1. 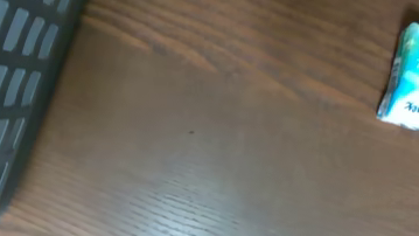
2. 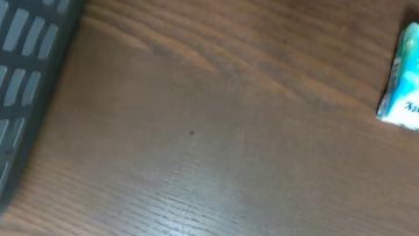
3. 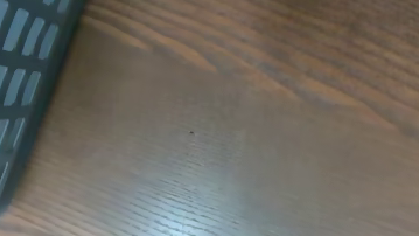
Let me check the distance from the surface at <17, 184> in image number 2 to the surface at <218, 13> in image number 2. approximately 23 cm
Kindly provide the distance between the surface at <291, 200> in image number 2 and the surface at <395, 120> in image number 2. approximately 11 cm
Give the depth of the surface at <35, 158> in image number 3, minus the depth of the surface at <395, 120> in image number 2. 6 cm
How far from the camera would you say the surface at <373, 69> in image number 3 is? approximately 31 cm
